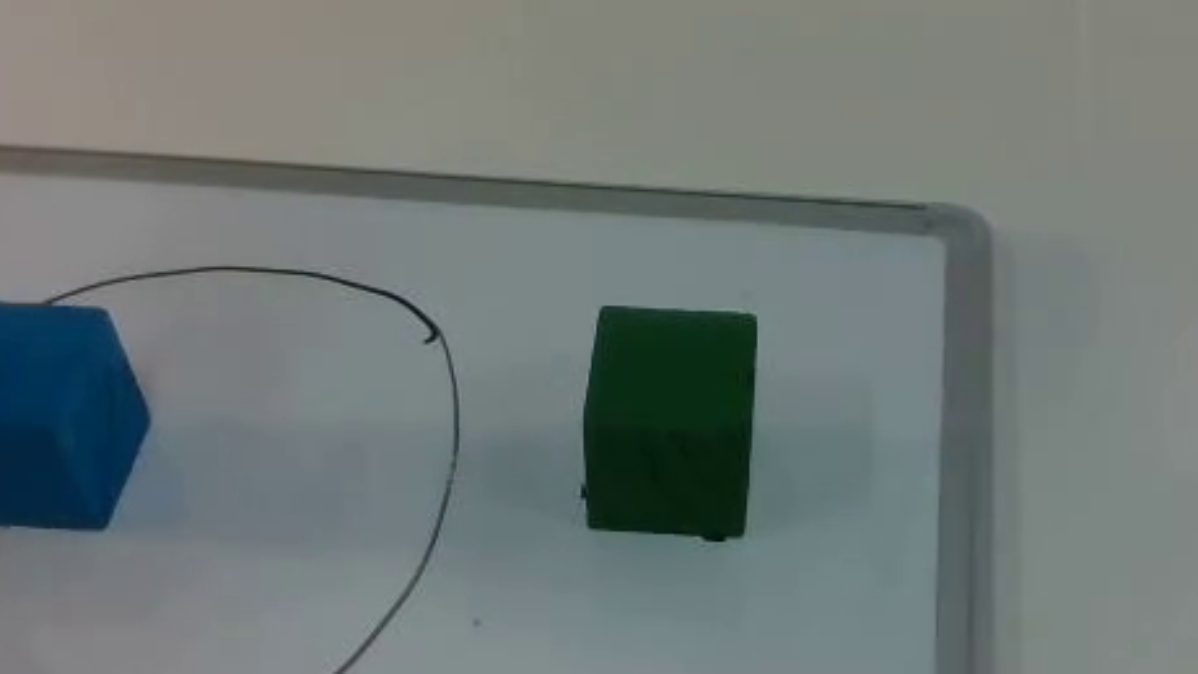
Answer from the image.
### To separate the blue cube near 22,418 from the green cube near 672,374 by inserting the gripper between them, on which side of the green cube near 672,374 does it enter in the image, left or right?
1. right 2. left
2

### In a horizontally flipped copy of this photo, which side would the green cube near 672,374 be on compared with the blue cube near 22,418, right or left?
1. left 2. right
1

